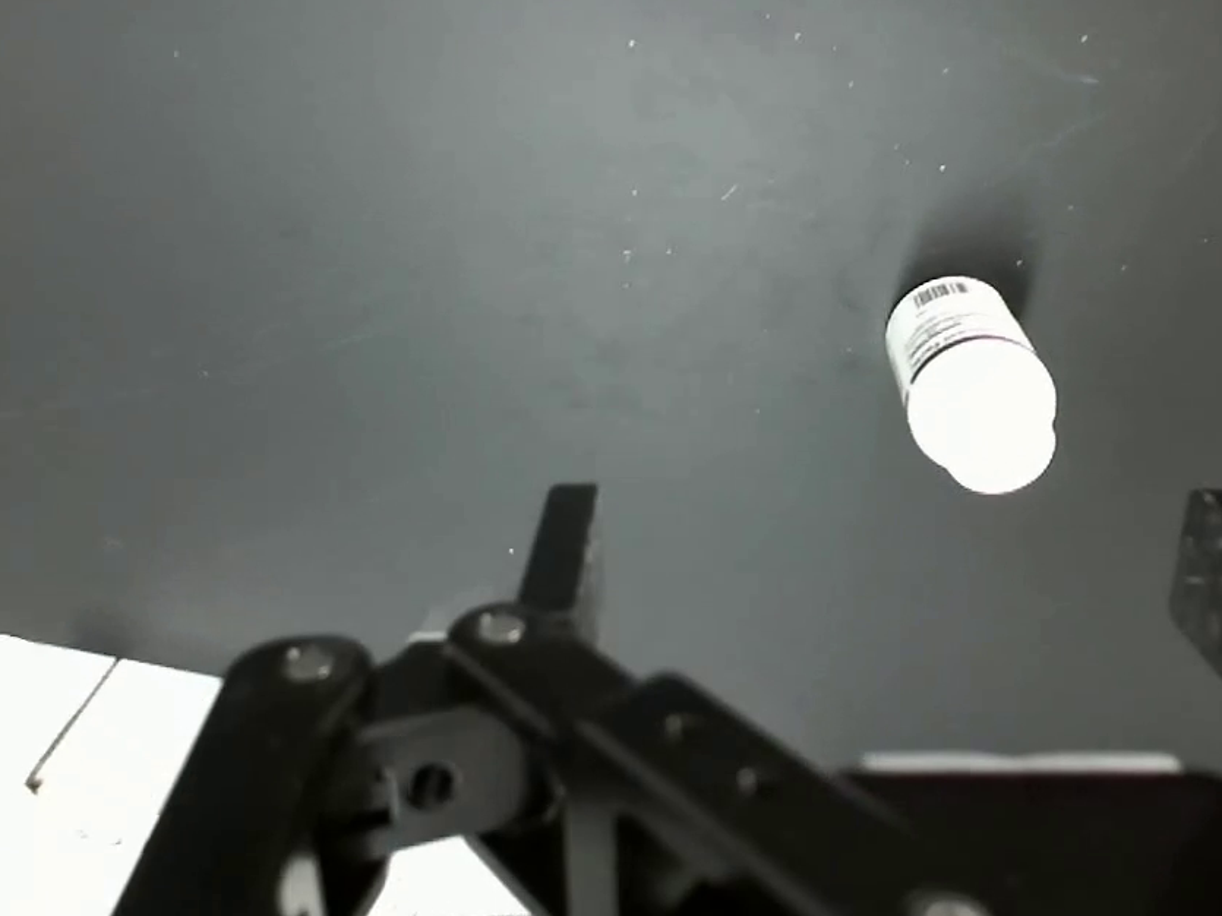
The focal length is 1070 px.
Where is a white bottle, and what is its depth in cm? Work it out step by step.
Pixel: (965, 365)
Endpoints: (908, 423), (1033, 349)
Span in pixels = sqrt((1033 - 908)**2 + (423 - 349)**2) = 145 px
Physical span ~ 5.5 cm
Depth = focal length * physical span / span in pixels = 1070 * 5.5 / 145 = 40.6 cm
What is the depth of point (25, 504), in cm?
54.1
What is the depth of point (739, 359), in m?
0.492
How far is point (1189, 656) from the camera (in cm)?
57.9
